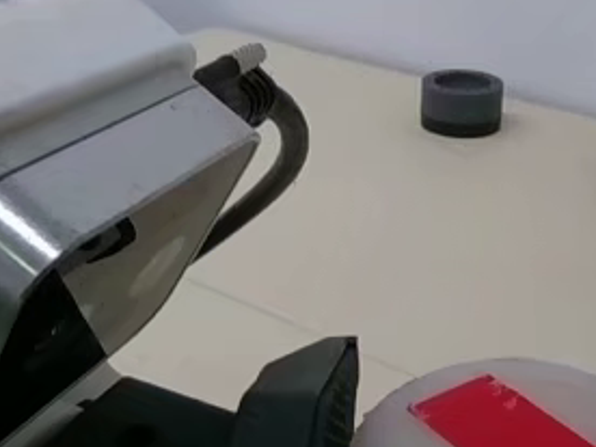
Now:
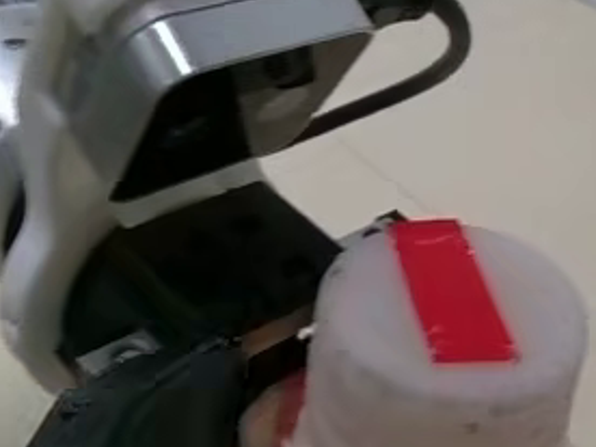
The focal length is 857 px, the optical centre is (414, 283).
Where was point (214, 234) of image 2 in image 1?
moved
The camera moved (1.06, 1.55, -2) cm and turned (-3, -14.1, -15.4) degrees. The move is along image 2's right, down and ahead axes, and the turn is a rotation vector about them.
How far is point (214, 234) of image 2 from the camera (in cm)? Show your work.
In image 1: it moved, so can't triangulate
Depth by eye ~ 16.7 cm
